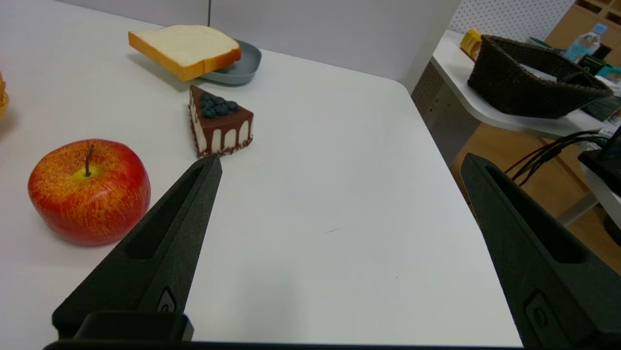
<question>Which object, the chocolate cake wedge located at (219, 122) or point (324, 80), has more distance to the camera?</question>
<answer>Point (324, 80).</answer>
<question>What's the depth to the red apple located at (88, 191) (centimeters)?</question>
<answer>21.9 cm.</answer>
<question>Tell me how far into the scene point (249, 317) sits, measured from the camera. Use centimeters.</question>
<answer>25.2 cm.</answer>
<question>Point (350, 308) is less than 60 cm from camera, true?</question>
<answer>Yes.</answer>
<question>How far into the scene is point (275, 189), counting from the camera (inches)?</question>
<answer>14.1 in.</answer>
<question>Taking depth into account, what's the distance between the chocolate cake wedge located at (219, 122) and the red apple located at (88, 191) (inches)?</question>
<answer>6.0 in.</answer>
